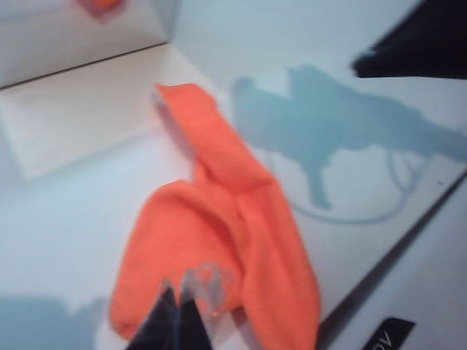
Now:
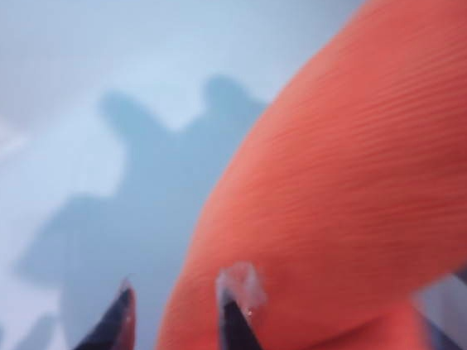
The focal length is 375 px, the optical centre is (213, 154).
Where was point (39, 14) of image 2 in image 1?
[239, 21]
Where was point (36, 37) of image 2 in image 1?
[235, 36]
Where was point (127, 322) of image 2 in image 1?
on the gripper
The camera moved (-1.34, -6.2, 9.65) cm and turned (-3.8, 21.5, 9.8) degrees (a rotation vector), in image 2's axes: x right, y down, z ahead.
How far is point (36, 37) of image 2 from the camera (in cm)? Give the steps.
Match in image 1: (235, 36)
Lens distortion: small
With the camera's turn undone = (235, 36) rotated by (3.8, -21.5, -9.8) degrees = (64, 10)
Parallax in x = 64 − 36 = 28 px
Pixels from centre = 64 − 213 = -149 px
Depth = (focal length × move right − pixels from centre × move ahead) / parallax = (375 × (-1.34) − (-149) × 9.65) / 28 = (-502.5 − (-1437.85)) / 28 = 935.35 / 28 = 33.4 cm
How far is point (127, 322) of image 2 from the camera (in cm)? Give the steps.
Match in image 1: it moves with the camera, so can't triangulate
Depth by eye ≈ 8.6 cm
